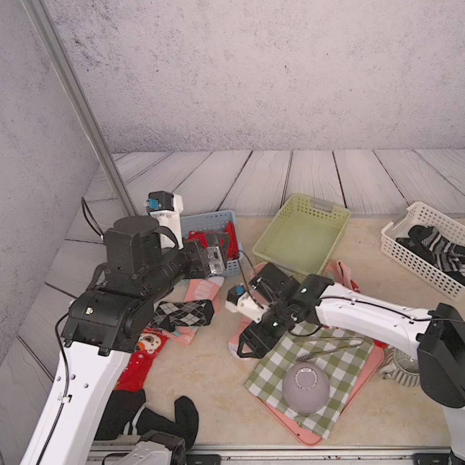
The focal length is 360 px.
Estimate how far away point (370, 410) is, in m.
0.833
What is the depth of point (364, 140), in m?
1.061
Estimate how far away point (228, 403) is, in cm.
84.4
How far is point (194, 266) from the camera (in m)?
0.577
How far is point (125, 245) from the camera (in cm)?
44.0
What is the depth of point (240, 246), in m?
1.050
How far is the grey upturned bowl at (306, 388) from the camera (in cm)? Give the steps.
Opposite edges: (281, 388), (331, 388)
True span: about 11.5 cm
Apparent span = 331 - 281 = 50 px
Depth = focal length * true span / apparent span = 360 * 11.5 / 50 = 82.8 cm
